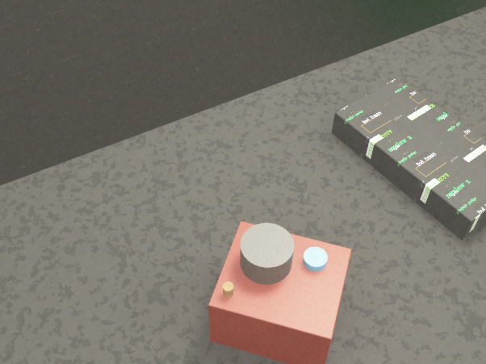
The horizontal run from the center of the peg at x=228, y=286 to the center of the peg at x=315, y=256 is 2.9 inches.
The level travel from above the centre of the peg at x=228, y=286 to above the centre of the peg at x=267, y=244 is 1.6 inches.
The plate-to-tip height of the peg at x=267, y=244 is 0.9 inches.
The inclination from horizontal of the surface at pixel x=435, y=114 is 0 degrees.
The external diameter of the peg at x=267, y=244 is 1.6 inches.
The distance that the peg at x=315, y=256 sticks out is 0.3 inches.
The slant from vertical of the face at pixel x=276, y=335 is 0 degrees.
